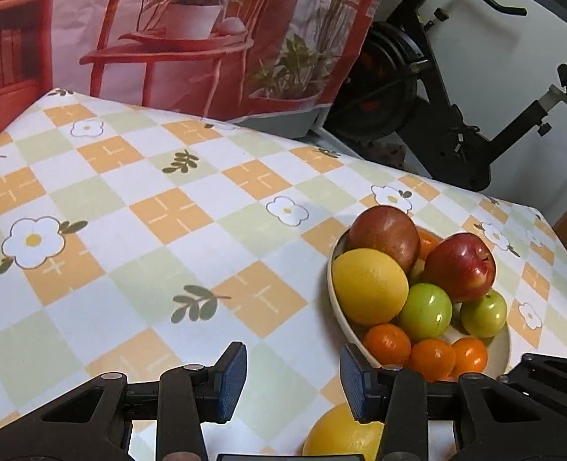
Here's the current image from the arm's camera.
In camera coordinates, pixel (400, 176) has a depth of 0.506 metres.
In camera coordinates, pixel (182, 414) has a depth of 0.075 metres.
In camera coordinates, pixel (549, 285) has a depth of 0.439 metres.
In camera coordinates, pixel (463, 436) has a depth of 0.071 metres.
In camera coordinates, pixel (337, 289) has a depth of 0.272 metres.
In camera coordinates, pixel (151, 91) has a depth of 0.762 metres.
